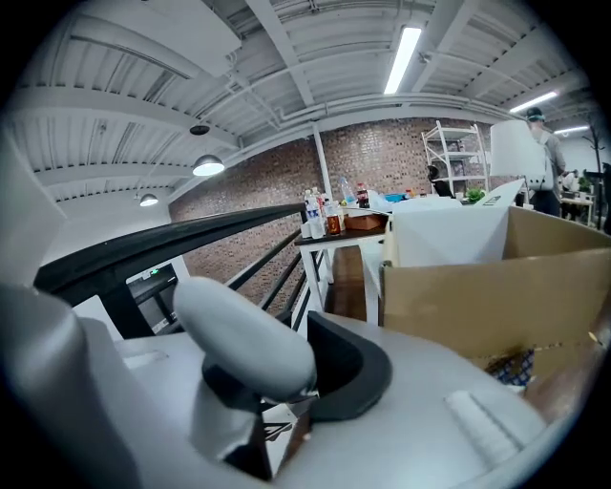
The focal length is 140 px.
(1) Please determine how far apart the surface at (194,140) and the surface at (297,258) are. Answer in feet. A rough figure will do.
Solution: 11 feet
(2) Please determine how far apart the surface at (249,292) and the surface at (271,254) are. Answer in feet. A rough figure will do.
Solution: 13 feet
(3) Please determine how far apart the surface at (214,167) and the surface at (194,154) are. Answer in feet. A rough figure will do.
Solution: 6 feet
(4) Need the closer of the surface at (271,254) and the surface at (280,240) to the camera.
Solution: Pretty sure it's the surface at (271,254).
(5) Can you tell how far the surface at (249,292) is from the camera, in feet? A rough figure will do.
Solution: Roughly 13 feet from the viewpoint.
(6) Given the surface at (297,258) and the surface at (194,154), return the one closer to the camera.
Solution: It looks like the surface at (297,258) is nearer.
(7) Do you think the surface at (194,140) or the surface at (214,167) is closer to the camera?
Solution: The surface at (214,167) is closer to the camera.
